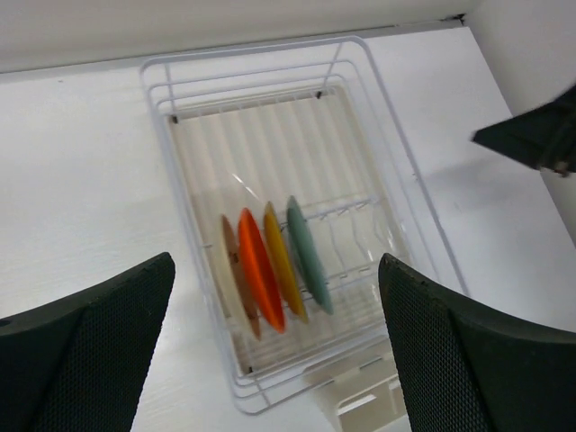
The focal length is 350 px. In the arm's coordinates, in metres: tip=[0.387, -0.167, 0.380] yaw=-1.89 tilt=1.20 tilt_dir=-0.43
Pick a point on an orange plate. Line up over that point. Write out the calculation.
Orange plate: at (255, 260)
Going straight down, the gripper lands at: (225, 297)
Offset right in the image ≈ 0.026 m
Offset up in the image ≈ 0.035 m
Image right, in the arm's axes = (cos(yaw), sin(yaw)) = (cos(-1.89), sin(-1.89)) = (-0.314, -0.949)
Image up, in the arm's axes = (-sin(yaw), cos(yaw)) = (0.949, -0.314)
Move = offset right × image right + offset up × image up = 0.026 × (-0.314, -0.949) + 0.035 × (0.949, -0.314) = (0.025, -0.036) m
New position = tip + move = (0.387, -0.167) + (0.025, -0.036) = (0.412, -0.203) m
Distance to move = √(0.025² + (-0.036)²) = 0.044 m
Lined up before the move (within 0.02 m)? 0.044 ≥ 0.02, so no
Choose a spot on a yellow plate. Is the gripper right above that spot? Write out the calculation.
Yellow plate: at (276, 247)
Going straight down, the gripper lands at: (225, 297)
Offset right in the image ≈ 0.049 m
Offset up in the image ≈ 0.052 m
Image right, in the arm's axes = (cos(yaw), sin(yaw)) = (cos(-1.89), sin(-1.89)) = (-0.314, -0.949)
Image up, in the arm's axes = (-sin(yaw), cos(yaw)) = (0.949, -0.314)
Move = offset right × image right + offset up × image up = 0.049 × (-0.314, -0.949) + 0.052 × (0.949, -0.314) = (0.034, -0.063) m
New position = tip + move = (0.387, -0.167) + (0.034, -0.063) = (0.421, -0.230) m
Distance to move = √(0.034² + (-0.063)²) = 0.072 m
Lined up (within 0.02 m)? 0.072 ≥ 0.02, so no
